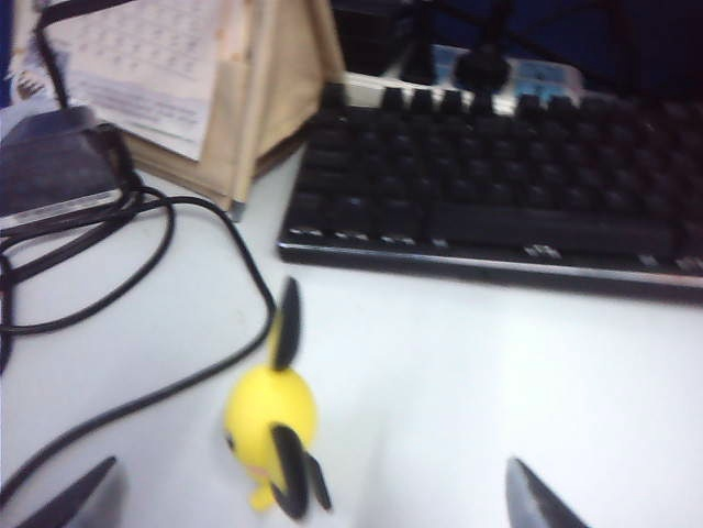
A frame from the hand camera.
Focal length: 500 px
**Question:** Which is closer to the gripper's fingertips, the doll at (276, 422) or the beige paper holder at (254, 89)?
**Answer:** Closest is the doll.

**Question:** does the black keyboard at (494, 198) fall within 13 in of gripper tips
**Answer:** yes

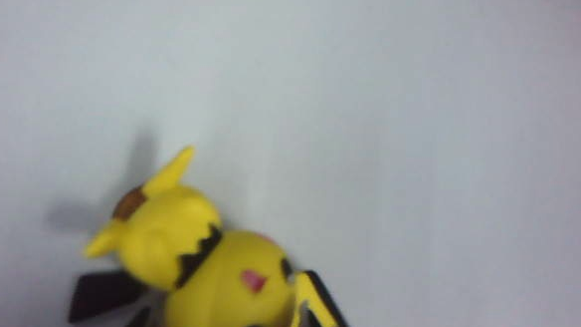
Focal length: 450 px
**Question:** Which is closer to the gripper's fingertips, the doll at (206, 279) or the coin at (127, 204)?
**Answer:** Closest is the doll.

